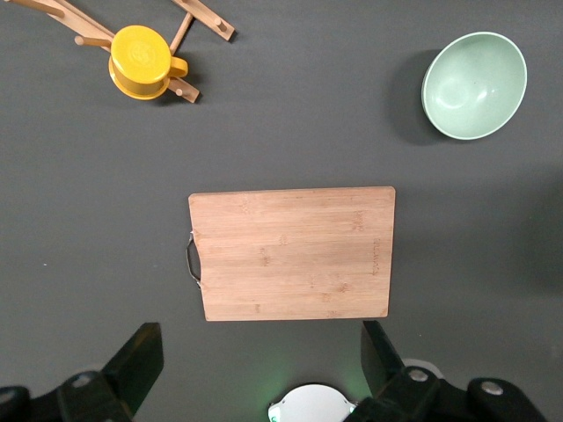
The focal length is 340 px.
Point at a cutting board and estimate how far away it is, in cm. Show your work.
Position in the image: (297, 254)
Edges: (199, 256), (391, 252)
Size in the image = √((391 − 199)² + (256 − 252)²) = 192 px
True size ≈ 32.5 cm
Depth = focal length × true size ÷ size in the image = 340 × 32.5 ÷ 192 = 57.6 cm
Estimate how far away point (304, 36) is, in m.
0.483
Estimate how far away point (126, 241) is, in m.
0.589
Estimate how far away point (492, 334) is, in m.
0.632
